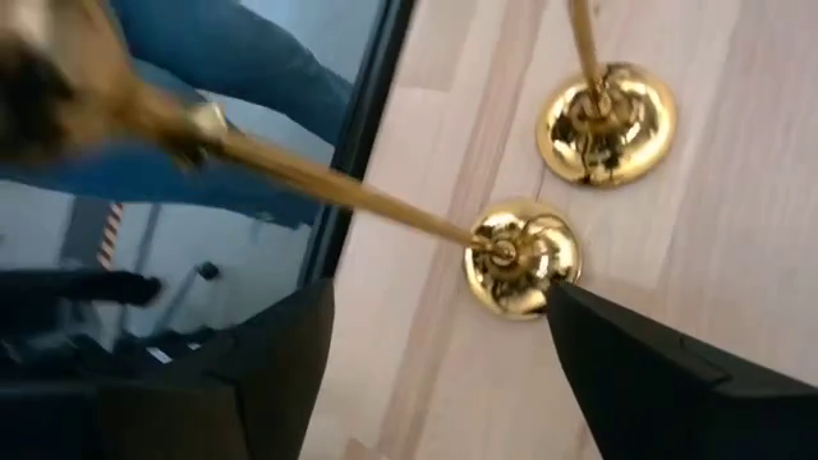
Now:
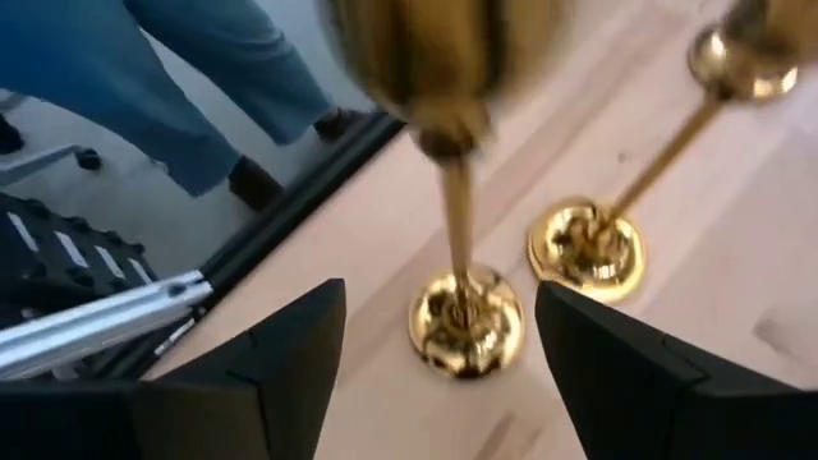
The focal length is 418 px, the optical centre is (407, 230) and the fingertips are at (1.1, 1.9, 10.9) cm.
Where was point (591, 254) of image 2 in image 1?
[607, 129]
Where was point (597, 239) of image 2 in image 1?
[601, 113]
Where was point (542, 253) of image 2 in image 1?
[557, 157]
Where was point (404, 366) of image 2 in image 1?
[482, 328]
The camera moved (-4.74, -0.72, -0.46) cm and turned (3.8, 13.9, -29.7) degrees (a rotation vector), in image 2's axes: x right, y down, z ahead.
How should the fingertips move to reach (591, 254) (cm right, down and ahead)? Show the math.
Match in image 1: (607, 129)
Lens distortion: small
With the camera's turn undone = (607, 129) rotated by (-3.8, -13.9, 29.7) degrees = (511, 242)
Shift in x = 511 - 591 = -80 px
Pixels from centre = 511 - 407 = 104 px
Depth = (focal length * move right - pixels from centre * move ahead) / shift = (418 * (-4.74) - 104 * (-0.46)) / (-80) = (-1981.32 - (-47.84)) / (-80) = -1933.48 / (-80) = 24.2 cm
Right of the camera = (x - centre x) * depth / focal length = (591 - 407) * 24.2 / 418 = 10.7 cm
Down from the camera = (y - centre y) * depth / focal length = (254 - 230) * 24.2 / 418 = 1.4 cm
Offset = (right, down, depth) - fingertips = (10.7, 1.4, 24.2) - (1.1, 1.9, 10.9) = (9.6, -0.5, 13.3) cm
Is that point where the fingertips would close? no
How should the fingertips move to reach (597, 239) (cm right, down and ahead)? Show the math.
Match in image 1: (601, 113)
Lens distortion: small
With the camera's turn undone = (601, 113) rotated by (-3.8, -13.9, 29.7) degrees = (513, 226)
Shift in x = 513 - 597 = -84 px
Pixels from centre = 513 - 407 = 106 px
Depth = (focal length * move right - pixels from centre * move ahead) / shift = (418 * (-4.74) - 106 * (-0.46)) / (-84) = (-1981.32 - (-48.76)) / (-84) = -1932.56 / (-84) = 23.0 cm
Right of the camera = (x - centre x) * depth / focal length = (597 - 407) * 23.0 / 418 = 10.5 cm
Down from the camera = (y - centre y) * depth / focal length = (239 - 230) * 23.0 / 418 = 0.5 cm
Offset = (right, down, depth) - fingertips = (10.5, 0.5, 23.0) - (1.1, 1.9, 10.9) = (9.4, -1.4, 12.1) cm
Is that point where the fingertips would close? no
